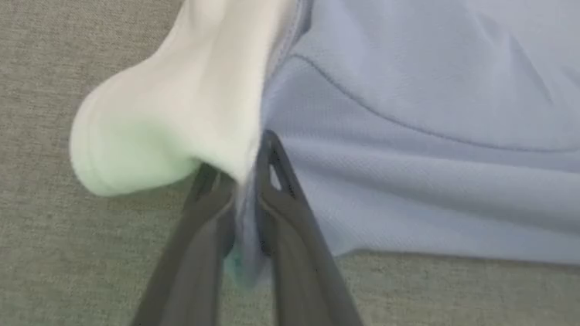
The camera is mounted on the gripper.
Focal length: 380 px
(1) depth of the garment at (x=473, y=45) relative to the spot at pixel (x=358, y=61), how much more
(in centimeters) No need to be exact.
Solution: 3
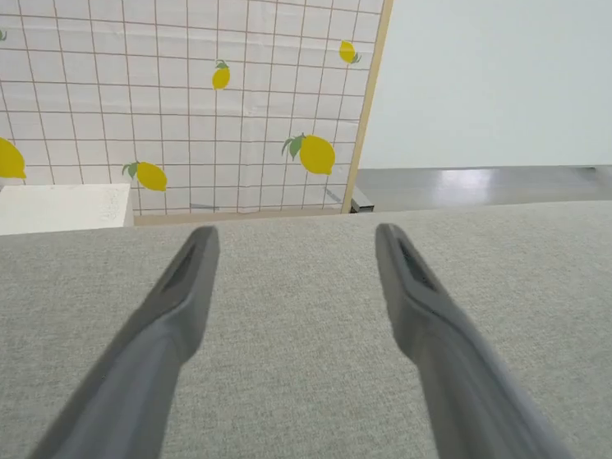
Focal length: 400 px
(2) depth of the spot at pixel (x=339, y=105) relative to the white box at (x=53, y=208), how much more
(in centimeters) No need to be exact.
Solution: 13
